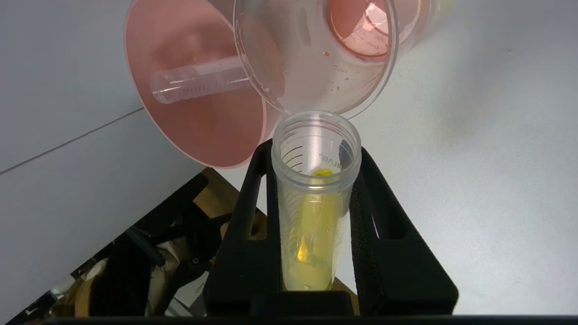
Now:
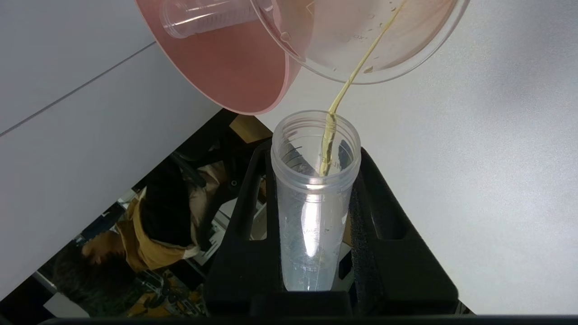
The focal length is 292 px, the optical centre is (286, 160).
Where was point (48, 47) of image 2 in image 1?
[32, 109]
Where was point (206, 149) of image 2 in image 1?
[168, 223]
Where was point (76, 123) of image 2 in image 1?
[40, 186]
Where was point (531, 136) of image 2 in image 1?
[463, 181]
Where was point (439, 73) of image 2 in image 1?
[386, 132]
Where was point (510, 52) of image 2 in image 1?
[435, 114]
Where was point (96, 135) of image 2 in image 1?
[57, 200]
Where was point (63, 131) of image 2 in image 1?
[24, 193]
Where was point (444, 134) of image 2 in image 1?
[397, 184]
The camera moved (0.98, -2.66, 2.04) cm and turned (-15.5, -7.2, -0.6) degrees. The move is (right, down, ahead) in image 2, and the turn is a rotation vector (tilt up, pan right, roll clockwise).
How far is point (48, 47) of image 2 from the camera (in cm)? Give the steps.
Match in image 1: (32, 109)
Lens distortion: small
Corrected for the turn = (32, 109) rotated by (15.5, 7.2, 0.6) degrees = (74, 28)
Parallax in x = 74 - 48 = 26 px
Pixels from centre = 74 - 286 = -212 px
Depth = (focal length * move right - pixels from centre * move ahead) / parallax = (292 * 0.98 - (-212) * 2.04) / 26 = (286.16 - (-432.48)) / 26 = 718.64 / 26 = 27.6 cm
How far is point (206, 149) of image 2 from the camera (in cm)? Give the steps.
Match in image 1: (168, 223)
Lens distortion: small
Corrected for the turn = (168, 223) rotated by (15.5, 7.2, 0.6) degrees = (211, 141)
Parallax in y = 141 - 149 = -8 px, too small to triangulate
Depth by eye: about 104.8 cm
